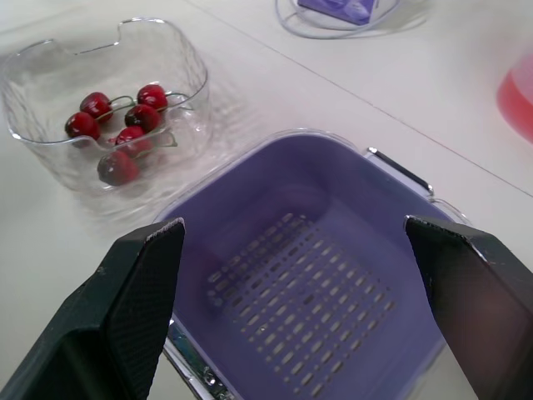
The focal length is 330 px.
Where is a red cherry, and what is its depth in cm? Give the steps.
Pixel: (151, 95)
Edge pixels: (137, 97), (166, 97)
Apparent size = 166 − 137 = 29 px
True size ≈ 2.8 cm
Depth = focal length × true size / apparent size = 330 × 2.8 / 29 = 31.9 cm
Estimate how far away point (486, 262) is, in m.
0.07
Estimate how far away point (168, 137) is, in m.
0.31
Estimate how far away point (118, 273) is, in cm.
6.4
